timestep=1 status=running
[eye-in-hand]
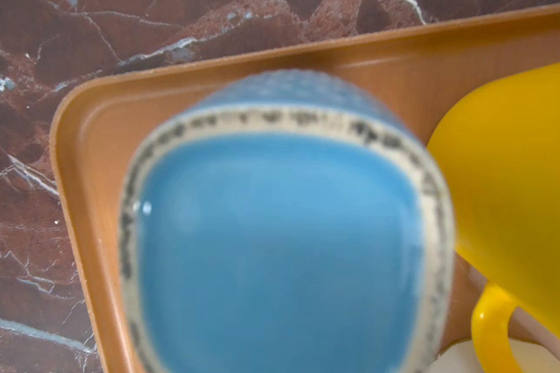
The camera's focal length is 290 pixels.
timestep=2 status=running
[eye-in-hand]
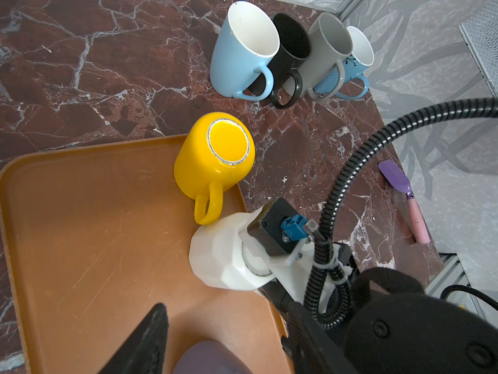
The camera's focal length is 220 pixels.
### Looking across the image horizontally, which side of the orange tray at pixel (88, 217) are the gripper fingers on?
right

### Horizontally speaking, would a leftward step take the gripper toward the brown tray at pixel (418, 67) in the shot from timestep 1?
no

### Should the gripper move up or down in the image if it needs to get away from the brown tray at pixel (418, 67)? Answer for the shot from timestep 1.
down

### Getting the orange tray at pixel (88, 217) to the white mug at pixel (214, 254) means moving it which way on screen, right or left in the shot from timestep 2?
right

